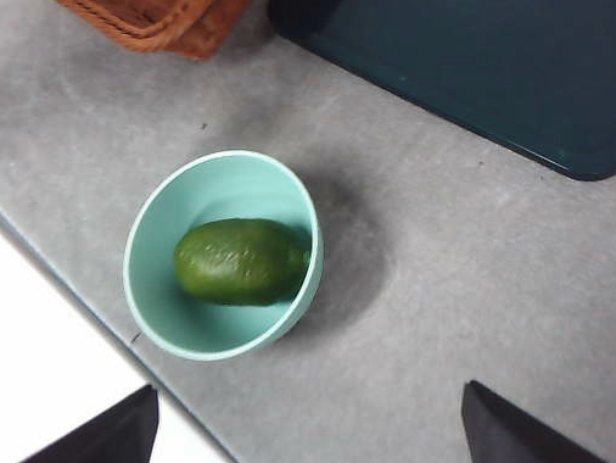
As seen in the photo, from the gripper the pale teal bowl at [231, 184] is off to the left.
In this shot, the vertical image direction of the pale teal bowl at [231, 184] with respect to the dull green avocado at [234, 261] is up.
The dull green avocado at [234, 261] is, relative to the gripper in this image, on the left.
